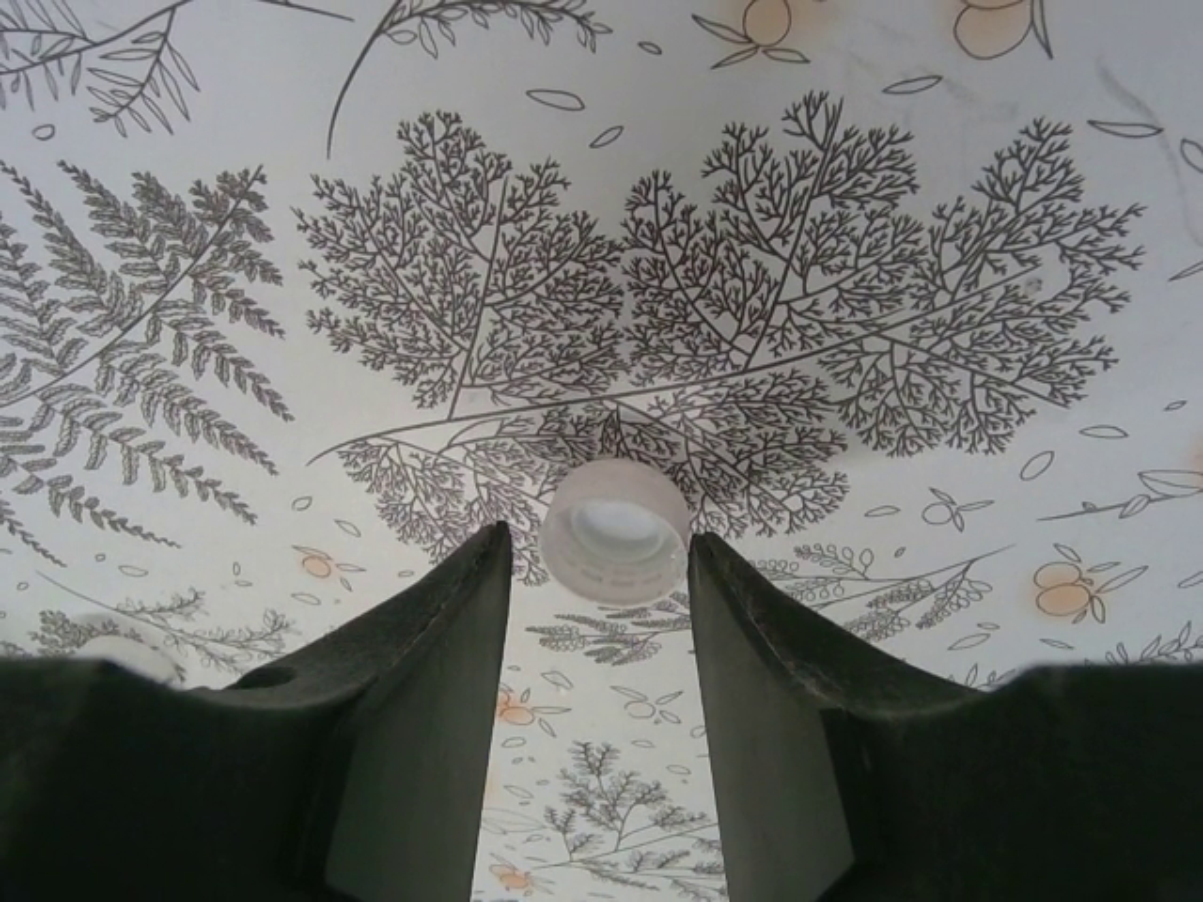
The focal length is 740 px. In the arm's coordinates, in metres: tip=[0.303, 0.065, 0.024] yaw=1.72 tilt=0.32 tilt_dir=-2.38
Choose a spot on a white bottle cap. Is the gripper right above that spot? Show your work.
White bottle cap: at (617, 530)
Spot straight below the gripper: (602, 524)
Error right in the image ≈ 0.004 m
Error up in the image ≈ -0.003 m
Image right, in the arm's axes = (cos(yaw), sin(yaw)) = (cos(1.72), sin(1.72)) = (-0.149, 0.989)
Image up, in the arm's axes = (-sin(yaw), cos(yaw)) = (-0.989, -0.149)
Move = error right * image right + error up * image up = 0.004 * (-0.149, 0.989) + (-0.003) * (-0.989, -0.149) = (0.002, 0.004) m
New position = tip + move = (0.303, 0.065) + (0.002, 0.004) = (0.305, 0.069) m
Length of the move = sqrt(0.002^2 + 0.004^2) = 0.004 m
Lined up (within 0.02 m)? 0.004 < 0.02, so yes
